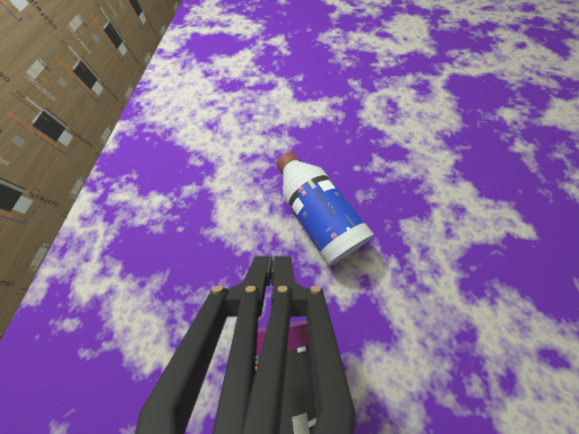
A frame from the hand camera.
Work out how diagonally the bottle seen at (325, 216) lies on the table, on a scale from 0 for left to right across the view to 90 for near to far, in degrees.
60
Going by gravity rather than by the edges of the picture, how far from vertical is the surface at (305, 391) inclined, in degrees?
62
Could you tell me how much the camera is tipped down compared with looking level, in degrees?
66
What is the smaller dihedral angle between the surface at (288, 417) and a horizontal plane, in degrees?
4
